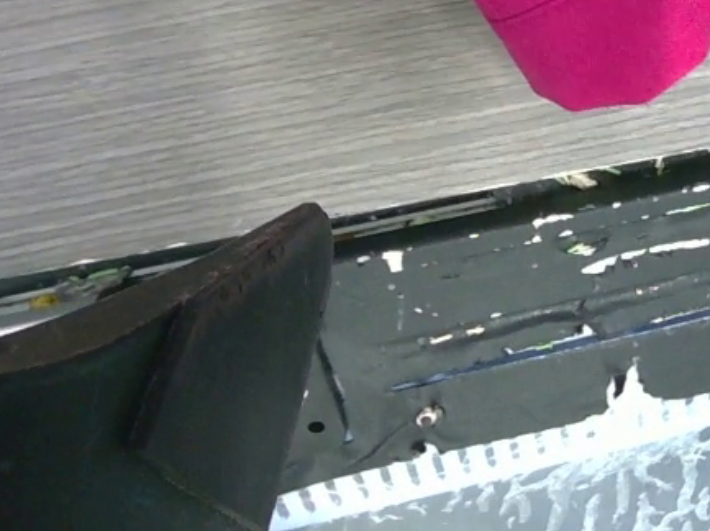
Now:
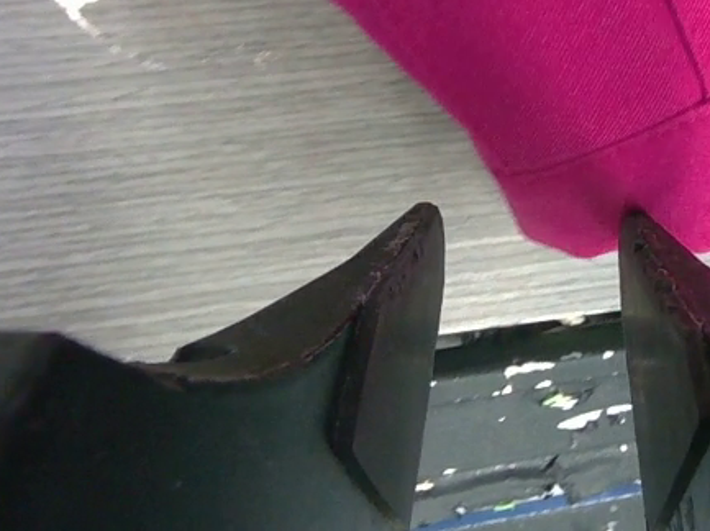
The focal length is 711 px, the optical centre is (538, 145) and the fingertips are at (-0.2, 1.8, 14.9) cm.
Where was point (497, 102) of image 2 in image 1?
out of view
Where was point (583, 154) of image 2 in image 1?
out of view
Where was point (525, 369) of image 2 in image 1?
[549, 220]
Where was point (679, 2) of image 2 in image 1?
out of view
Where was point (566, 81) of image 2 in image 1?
out of view
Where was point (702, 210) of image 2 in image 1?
[650, 48]
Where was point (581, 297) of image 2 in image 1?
[589, 154]
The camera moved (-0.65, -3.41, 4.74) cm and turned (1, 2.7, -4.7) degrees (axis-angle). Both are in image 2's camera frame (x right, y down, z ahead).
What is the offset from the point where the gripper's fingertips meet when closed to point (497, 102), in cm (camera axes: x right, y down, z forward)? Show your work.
Same point in image 1: out of view, so can't triangulate
Depth ≈ 14.3 cm
Right of the camera = (x - centre x) * depth / focal length = (497 - 538) * 14.3 / 711 = -0.8 cm
Down from the camera = (y - centre y) * depth / focal length = (102 - 145) * 14.3 / 711 = -0.9 cm
Offset = (right, down, depth) - fingertips = (-0.8, -0.9, 14.3) - (-0.2, 1.8, 14.9) = (-0.6, -2.7, -0.6) cm
Is that point where the fingertips would close? no
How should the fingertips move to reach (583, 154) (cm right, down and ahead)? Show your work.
Same point in image 1: out of view, so can't triangulate
Depth ≈ 14.7 cm
Right of the camera = (x - centre x) * depth / focal length = (583 - 538) * 14.7 / 711 = 0.9 cm
Down from the camera = (y - centre y) * depth / focal length = (154 - 145) * 14.7 / 711 = 0.2 cm
Offset = (right, down, depth) - fingertips = (0.9, 0.2, 14.7) - (-0.2, 1.8, 14.9) = (1.1, -1.6, -0.2) cm
Is that point where the fingertips would close? maybe
